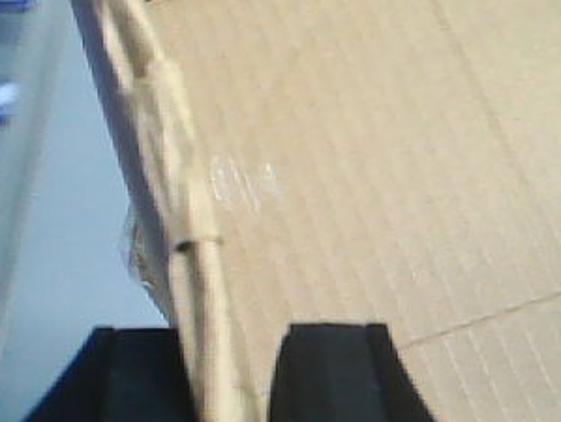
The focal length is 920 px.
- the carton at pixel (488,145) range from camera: 31 centimeters
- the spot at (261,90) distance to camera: 32 centimeters
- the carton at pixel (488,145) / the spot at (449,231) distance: 3 centimeters
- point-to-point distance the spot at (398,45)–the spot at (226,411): 25 centimeters
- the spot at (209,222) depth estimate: 10 centimeters
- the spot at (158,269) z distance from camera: 11 centimeters
